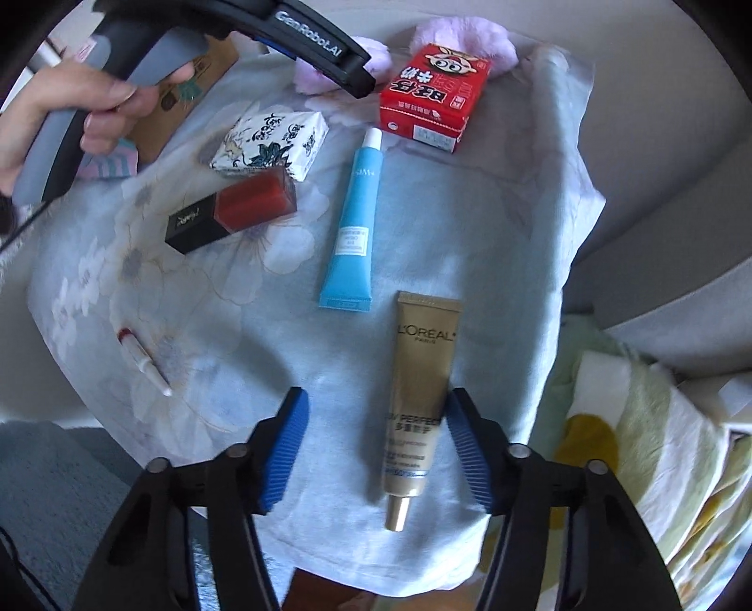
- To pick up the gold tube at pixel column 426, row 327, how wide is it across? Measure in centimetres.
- Around 2.2 cm across.
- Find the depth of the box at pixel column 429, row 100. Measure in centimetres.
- Approximately 12.2 cm.
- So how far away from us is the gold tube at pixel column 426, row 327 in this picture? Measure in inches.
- Its depth is about 4.8 in.
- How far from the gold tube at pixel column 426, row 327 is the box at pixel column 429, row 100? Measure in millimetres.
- 120 mm
